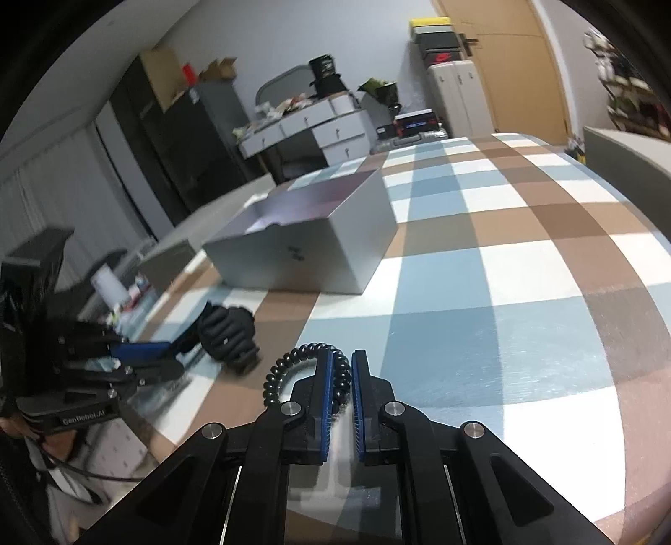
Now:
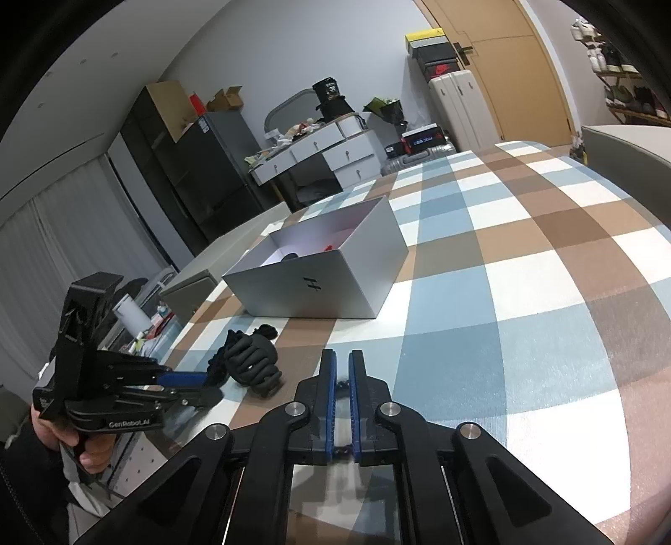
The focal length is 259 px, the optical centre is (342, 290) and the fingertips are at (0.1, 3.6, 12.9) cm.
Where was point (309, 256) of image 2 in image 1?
[295, 224]
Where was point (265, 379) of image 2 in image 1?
[241, 355]
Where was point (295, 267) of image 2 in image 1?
[278, 236]
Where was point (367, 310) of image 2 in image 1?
[353, 285]
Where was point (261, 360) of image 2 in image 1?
[237, 334]
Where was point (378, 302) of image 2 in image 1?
[365, 277]
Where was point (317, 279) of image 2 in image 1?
[302, 249]
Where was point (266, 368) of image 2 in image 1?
[242, 342]
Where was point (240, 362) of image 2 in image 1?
[215, 336]
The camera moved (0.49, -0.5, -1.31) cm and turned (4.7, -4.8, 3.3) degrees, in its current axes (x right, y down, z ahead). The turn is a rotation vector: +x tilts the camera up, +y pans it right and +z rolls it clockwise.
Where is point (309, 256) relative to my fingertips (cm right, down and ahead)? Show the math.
In image 1: (295, 224)
Lens distortion: small
Corrected for the turn = (295, 224) rotated by (-4.7, 4.8, -3.3) degrees = (315, 249)
Disparity in y = 249 - 256 = -7 px, too small to triangulate
Depth by eye ~ 18.8 cm
Right of the camera = (x - centre x) * depth / focal length = (309 - 342) * 18.8 / 259 = -2.4 cm
Down from the camera = (y - centre y) * depth / focal length = (256 - 290) * 18.8 / 259 = -2.5 cm
From the fingertips = (right, down, depth) - fingertips = (-2.4, -2.5, 18.8) - (0.1, 3.6, 12.9) = (-2.5, -6.1, 5.9) cm
Between the fingers? no
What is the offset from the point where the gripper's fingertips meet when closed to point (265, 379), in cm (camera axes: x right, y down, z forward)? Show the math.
In image 1: (241, 355)
Lens distortion: small
Corrected for the turn = (241, 355) rotated by (-4.7, 4.8, -3.3) degrees = (268, 381)
Disparity in x = 268 - 265 = 3 px, too small to triangulate
Depth by eye ~ 17.3 cm
Right of the camera ~ -5.6 cm
Down from the camera ~ 6.4 cm
From the fingertips = (right, down, depth) - fingertips = (-5.6, 6.4, 17.3) - (0.1, 3.6, 12.9) = (-5.7, 2.8, 4.4) cm
Between the fingers? no
